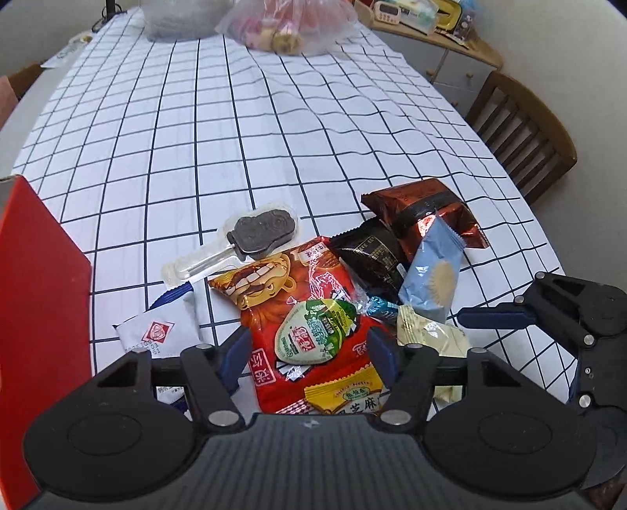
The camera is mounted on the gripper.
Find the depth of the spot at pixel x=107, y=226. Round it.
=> Roughly 21 centimetres.
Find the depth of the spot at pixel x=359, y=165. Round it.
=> Roughly 29 centimetres.
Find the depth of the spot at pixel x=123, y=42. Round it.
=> Roughly 39 centimetres.
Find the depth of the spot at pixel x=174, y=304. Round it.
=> Roughly 17 centimetres.
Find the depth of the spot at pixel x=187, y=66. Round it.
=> Roughly 35 centimetres.
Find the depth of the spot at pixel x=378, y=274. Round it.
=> Roughly 20 centimetres.
